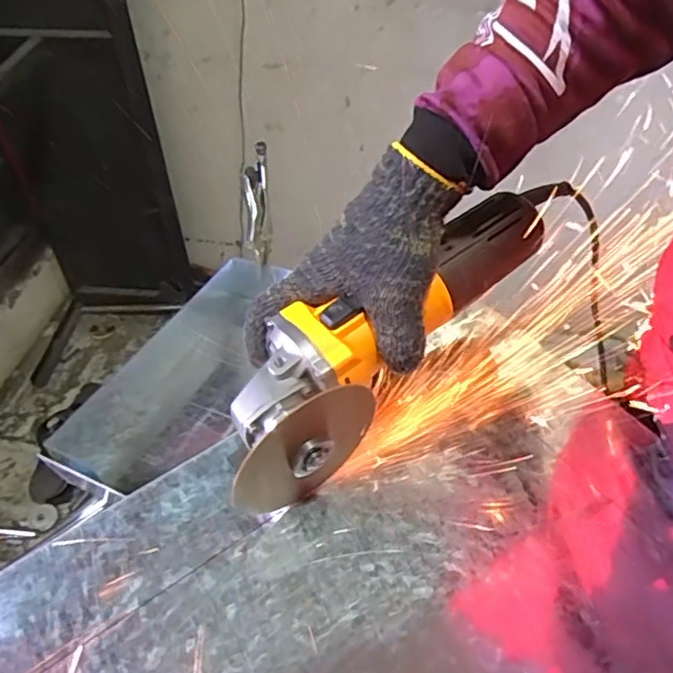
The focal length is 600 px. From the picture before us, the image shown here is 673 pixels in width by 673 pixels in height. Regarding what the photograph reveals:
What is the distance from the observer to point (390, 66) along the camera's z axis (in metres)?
1.224

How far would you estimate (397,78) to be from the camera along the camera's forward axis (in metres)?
1.244

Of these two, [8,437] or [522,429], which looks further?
[8,437]

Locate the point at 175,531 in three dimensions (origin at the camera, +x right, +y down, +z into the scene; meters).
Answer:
(-0.104, 0.125, 0.388)

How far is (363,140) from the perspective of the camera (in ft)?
4.505

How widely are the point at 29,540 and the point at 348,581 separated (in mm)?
1081

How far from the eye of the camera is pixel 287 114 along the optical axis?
133.8 cm

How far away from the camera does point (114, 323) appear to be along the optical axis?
1.654 metres

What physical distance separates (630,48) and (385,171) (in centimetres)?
16.1

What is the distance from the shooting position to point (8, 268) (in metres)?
1.516

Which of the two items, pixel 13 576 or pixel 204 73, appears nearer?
pixel 13 576

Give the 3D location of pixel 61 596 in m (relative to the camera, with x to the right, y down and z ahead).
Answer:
(-0.164, 0.155, 0.360)

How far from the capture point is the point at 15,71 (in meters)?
1.069

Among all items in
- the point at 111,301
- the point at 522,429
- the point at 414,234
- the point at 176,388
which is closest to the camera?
the point at 414,234

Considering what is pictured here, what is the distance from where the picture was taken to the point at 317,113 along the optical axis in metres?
1.338

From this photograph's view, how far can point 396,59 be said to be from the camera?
1211 mm

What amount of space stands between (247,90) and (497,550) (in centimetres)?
116.7

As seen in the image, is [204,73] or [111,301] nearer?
[204,73]

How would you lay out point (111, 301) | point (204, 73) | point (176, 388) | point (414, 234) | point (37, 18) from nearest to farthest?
point (414, 234), point (176, 388), point (37, 18), point (204, 73), point (111, 301)

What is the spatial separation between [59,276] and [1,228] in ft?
0.586

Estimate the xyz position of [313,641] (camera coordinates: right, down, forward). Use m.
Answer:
(-0.013, 0.175, 0.347)

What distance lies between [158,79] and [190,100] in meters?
0.080

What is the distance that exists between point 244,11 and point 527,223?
96.5 cm
